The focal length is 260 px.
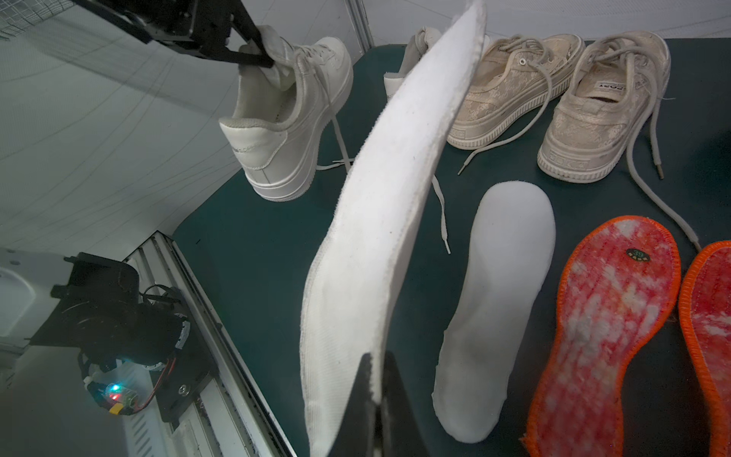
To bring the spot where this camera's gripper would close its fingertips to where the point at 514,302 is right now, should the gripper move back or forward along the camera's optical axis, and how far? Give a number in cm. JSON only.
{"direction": "forward", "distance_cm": 15.1}

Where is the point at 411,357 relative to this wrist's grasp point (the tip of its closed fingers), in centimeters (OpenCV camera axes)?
(3.7, 7.8, 17.3)

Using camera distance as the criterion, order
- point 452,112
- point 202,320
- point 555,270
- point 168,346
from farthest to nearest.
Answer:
point 202,320 → point 168,346 → point 555,270 → point 452,112

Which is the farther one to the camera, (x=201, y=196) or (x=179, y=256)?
(x=201, y=196)

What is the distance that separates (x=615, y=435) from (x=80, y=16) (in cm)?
76.5

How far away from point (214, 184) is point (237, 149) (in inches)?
15.62

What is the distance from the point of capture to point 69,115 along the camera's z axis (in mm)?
406

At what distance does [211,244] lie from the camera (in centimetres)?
48.1

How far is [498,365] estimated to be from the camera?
22.8cm

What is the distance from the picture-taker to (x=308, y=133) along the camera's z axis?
0.297 metres

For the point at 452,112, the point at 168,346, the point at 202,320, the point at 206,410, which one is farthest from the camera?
the point at 202,320

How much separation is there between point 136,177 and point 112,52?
0.633 ft

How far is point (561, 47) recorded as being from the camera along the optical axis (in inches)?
14.89

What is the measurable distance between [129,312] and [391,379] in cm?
34.0

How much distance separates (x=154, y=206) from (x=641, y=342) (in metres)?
0.749

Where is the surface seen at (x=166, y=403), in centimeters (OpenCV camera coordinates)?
(-24.7, 20.1, 30.8)

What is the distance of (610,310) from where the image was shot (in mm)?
224

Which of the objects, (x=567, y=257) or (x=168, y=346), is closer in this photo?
(x=567, y=257)

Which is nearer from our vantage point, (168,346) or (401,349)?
(401,349)

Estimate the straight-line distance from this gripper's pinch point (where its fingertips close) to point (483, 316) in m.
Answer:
0.188

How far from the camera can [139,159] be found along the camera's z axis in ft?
1.584

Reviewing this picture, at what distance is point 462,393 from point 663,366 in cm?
15.7

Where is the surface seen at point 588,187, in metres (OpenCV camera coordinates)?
(0.263, -0.041, 0.310)

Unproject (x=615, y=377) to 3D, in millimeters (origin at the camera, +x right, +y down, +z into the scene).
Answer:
(190, 112, 200)

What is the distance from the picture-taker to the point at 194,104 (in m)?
0.511

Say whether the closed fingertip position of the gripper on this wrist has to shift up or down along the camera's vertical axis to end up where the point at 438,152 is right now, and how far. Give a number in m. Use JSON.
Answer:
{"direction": "up", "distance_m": 0.077}

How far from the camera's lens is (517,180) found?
0.347 m
